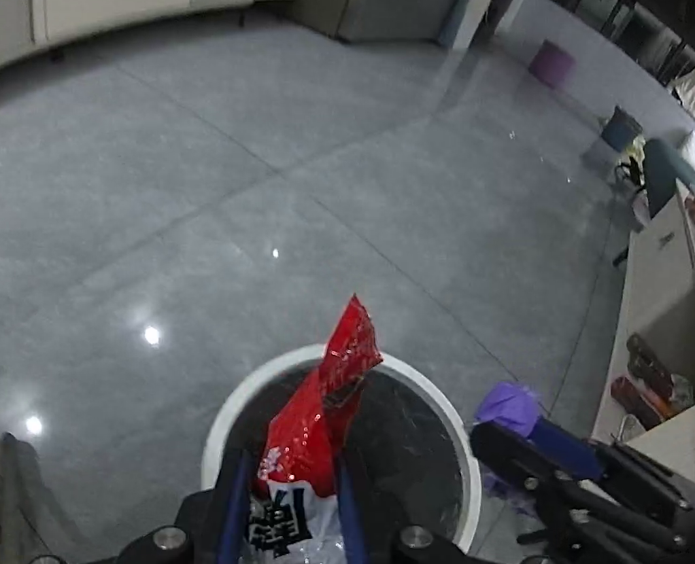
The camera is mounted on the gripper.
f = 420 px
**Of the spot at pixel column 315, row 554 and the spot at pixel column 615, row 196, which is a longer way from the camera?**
the spot at pixel column 615, row 196

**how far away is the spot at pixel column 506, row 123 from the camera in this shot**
5.7 feet

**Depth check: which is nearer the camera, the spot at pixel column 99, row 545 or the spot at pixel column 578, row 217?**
the spot at pixel column 99, row 545

